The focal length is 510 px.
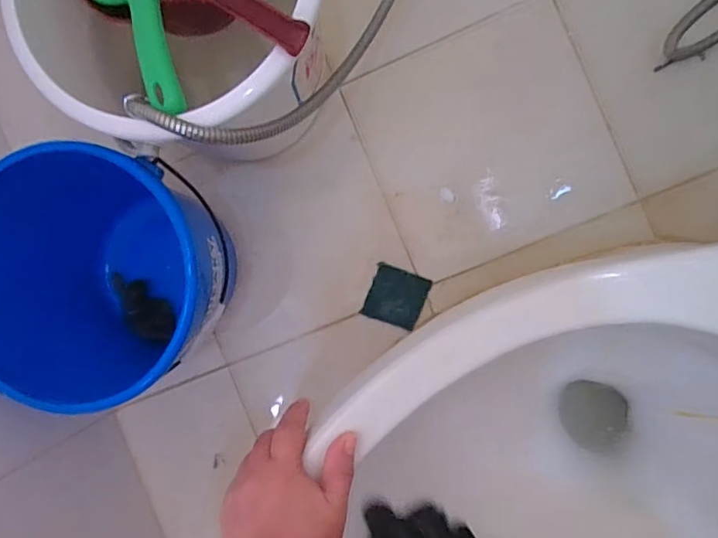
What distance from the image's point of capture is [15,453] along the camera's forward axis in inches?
21.14

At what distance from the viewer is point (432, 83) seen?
68.1cm

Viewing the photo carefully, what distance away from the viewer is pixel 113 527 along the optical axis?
0.653 meters

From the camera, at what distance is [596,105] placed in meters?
0.690

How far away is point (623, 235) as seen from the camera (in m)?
0.675

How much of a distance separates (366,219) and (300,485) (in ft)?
1.466

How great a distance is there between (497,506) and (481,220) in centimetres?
35.8

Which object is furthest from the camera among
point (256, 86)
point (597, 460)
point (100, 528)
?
point (100, 528)

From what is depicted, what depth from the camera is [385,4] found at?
0.600 meters

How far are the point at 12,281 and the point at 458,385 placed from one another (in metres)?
0.492

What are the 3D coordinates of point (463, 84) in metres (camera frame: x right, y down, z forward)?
(0.134, -0.241, 0.674)

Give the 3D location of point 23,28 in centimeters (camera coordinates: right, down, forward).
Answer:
(-30.5, -21.9, 43.9)

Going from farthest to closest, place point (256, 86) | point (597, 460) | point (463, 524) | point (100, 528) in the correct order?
point (100, 528)
point (597, 460)
point (463, 524)
point (256, 86)

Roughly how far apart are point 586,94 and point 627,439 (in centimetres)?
42.8

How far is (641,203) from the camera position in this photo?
2.255 ft

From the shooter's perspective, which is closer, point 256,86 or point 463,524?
point 256,86

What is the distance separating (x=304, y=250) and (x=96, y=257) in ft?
0.906

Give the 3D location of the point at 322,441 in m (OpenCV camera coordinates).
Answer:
(-0.025, 0.115, 0.336)

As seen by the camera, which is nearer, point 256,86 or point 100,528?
point 256,86

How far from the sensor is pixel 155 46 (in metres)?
0.424

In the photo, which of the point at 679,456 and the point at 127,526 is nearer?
the point at 679,456

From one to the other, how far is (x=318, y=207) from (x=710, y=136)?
50.9 cm

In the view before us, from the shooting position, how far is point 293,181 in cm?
70.8
